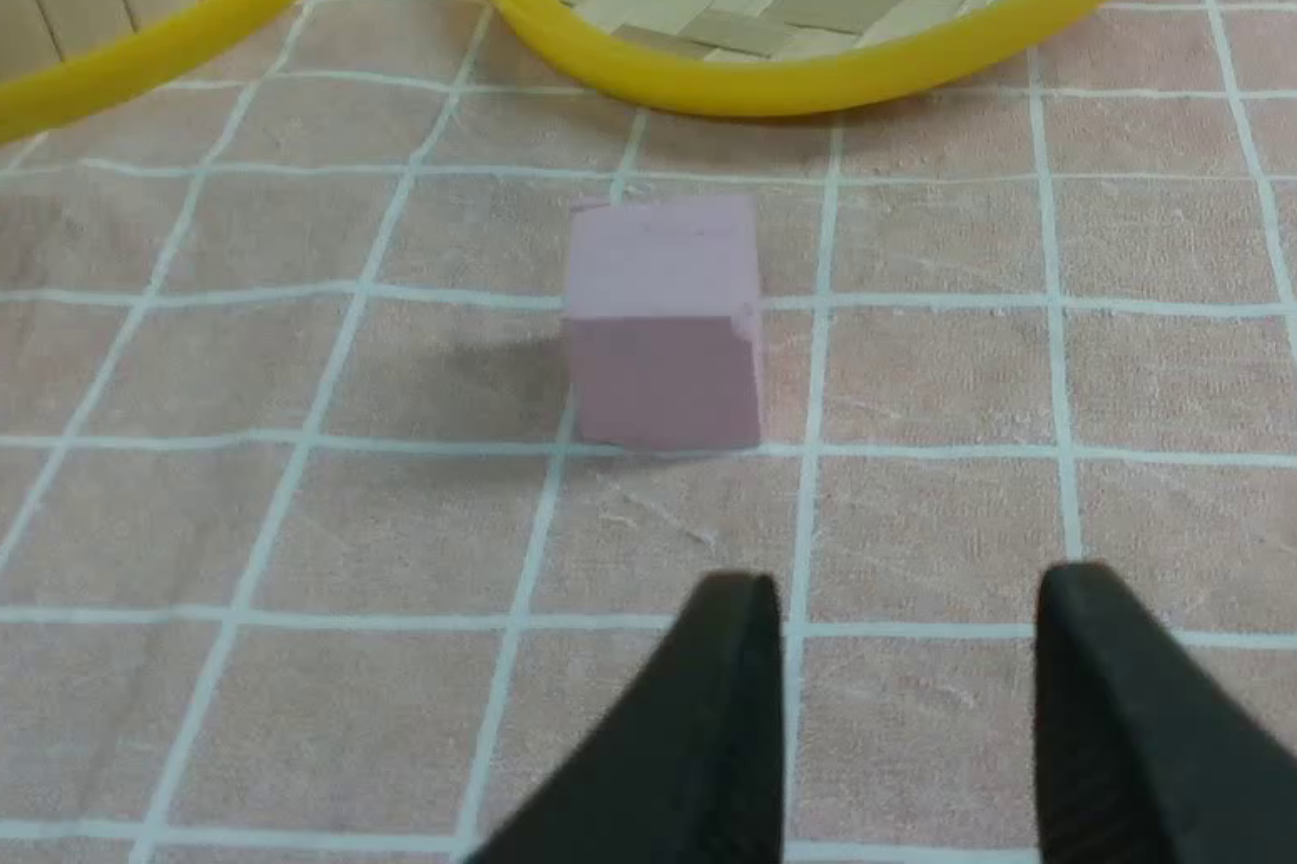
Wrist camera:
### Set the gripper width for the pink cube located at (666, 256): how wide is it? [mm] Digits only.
35

